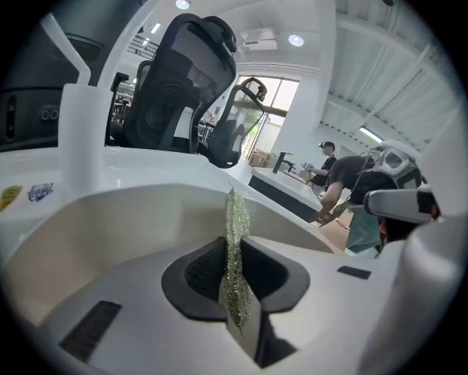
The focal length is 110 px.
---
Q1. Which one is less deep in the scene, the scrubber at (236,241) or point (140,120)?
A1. scrubber at (236,241)

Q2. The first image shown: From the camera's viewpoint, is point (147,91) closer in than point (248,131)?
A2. Yes

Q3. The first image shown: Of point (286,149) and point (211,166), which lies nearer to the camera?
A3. point (211,166)

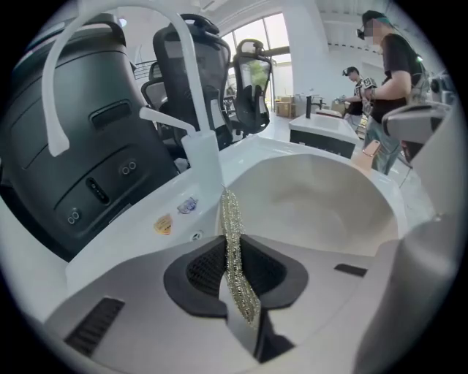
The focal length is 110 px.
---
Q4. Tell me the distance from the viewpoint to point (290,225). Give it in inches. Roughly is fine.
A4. 9

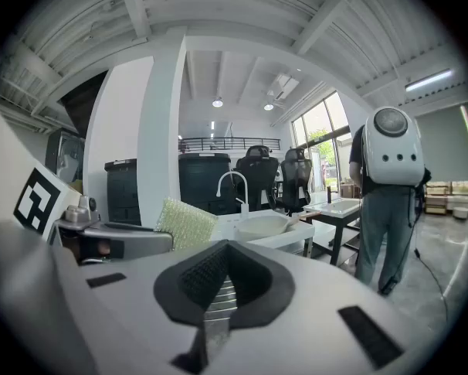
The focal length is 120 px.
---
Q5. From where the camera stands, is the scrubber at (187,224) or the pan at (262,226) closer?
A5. scrubber

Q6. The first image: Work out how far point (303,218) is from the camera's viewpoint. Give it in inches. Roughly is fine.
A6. 20

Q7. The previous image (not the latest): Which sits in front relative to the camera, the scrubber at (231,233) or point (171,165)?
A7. scrubber at (231,233)

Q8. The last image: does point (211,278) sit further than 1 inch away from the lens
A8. Yes

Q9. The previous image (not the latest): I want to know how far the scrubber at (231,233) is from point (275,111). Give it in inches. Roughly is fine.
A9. 176

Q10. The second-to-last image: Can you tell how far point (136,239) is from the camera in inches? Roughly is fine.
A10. 6

